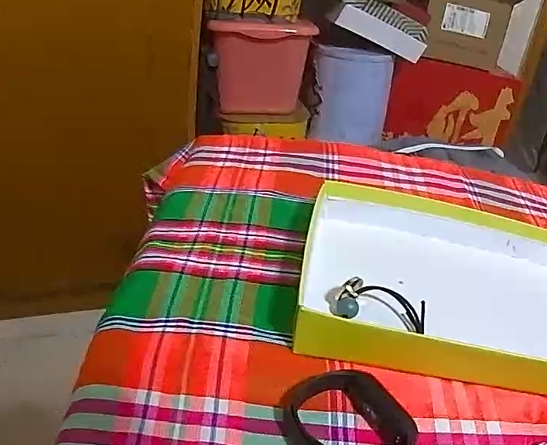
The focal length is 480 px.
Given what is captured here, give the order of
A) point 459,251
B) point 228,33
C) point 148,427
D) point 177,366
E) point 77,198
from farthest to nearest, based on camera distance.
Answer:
point 228,33 > point 77,198 > point 459,251 > point 177,366 > point 148,427

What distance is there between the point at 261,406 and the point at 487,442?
124 millimetres

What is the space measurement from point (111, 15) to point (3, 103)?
0.714 ft

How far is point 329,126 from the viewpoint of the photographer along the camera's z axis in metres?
1.130

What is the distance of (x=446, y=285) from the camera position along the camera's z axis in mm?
317

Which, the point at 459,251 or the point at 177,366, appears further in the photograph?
the point at 459,251

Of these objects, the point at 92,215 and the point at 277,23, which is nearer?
the point at 92,215

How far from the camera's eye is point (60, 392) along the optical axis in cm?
79.6

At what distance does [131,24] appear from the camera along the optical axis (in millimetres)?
660

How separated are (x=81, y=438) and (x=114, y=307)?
9.3 centimetres

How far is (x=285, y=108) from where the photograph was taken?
1047 mm

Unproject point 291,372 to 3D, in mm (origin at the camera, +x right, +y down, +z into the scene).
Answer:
(9, 80, 246)

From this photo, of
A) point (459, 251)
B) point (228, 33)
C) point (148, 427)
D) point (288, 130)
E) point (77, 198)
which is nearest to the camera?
point (148, 427)

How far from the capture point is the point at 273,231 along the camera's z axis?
358 mm

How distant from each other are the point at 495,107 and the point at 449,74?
19.3cm

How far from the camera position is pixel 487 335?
279 mm

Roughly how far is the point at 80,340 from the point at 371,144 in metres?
0.815

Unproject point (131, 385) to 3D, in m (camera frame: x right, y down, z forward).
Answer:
(-0.076, 0.081, 0.232)

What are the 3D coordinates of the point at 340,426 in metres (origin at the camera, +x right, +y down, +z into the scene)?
(0.033, 0.101, 0.220)

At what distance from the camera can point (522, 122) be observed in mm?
1743

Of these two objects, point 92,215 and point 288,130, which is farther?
point 288,130

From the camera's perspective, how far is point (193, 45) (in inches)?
27.69

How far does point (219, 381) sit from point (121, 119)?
61.1cm
